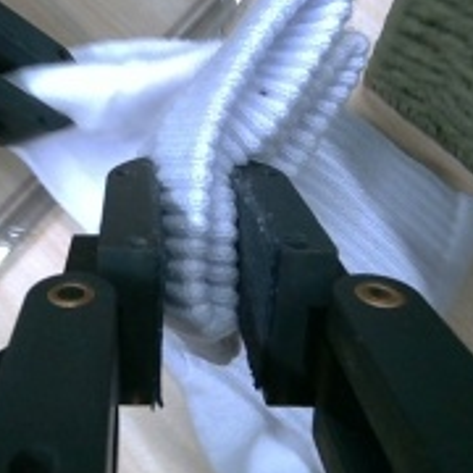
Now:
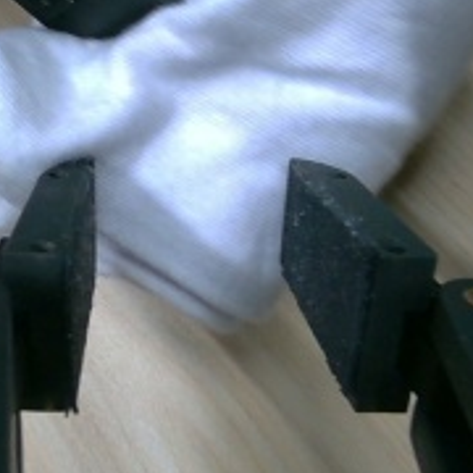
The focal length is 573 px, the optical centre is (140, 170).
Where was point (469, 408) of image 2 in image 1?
on the gripper
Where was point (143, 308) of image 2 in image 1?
hidden
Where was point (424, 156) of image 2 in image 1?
hidden
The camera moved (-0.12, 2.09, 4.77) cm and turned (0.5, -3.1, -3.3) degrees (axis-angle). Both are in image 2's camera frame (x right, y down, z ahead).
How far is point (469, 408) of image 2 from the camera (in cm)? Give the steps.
Match in image 1: it moves with the camera, so can't triangulate
Depth by eye ≈ 5.5 cm
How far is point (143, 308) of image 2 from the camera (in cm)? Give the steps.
Match in image 1: hidden, so can't triangulate
Depth by eye ≈ 13.8 cm
